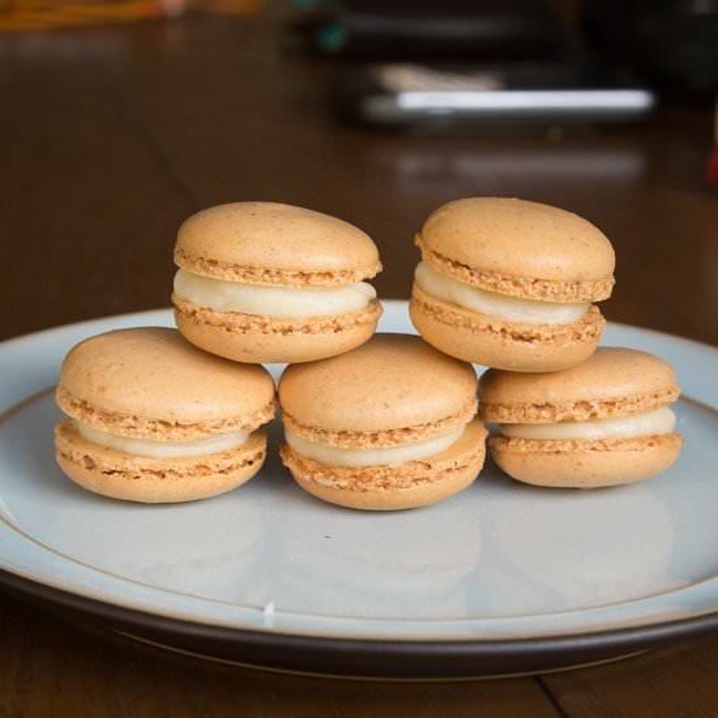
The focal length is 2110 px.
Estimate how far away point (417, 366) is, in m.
0.455
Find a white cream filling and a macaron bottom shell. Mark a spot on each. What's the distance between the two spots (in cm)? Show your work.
White cream filling: pixel (272, 298), depth ≈ 45.0 cm
Macaron bottom shell: pixel (154, 471), depth ≈ 44.8 cm
Gap in the image plane ≈ 4.4 cm
Depth gap = 45.0 - 44.8 = 0.2 cm
Distance = sqrt(gap in the image plane^2 + depth gap^2) = sqrt(4.4^2 + 0.2^2) = 4.4 cm
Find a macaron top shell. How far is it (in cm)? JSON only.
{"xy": [159, 387], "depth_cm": 44.5}
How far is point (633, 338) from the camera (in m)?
0.539
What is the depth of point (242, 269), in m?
0.448
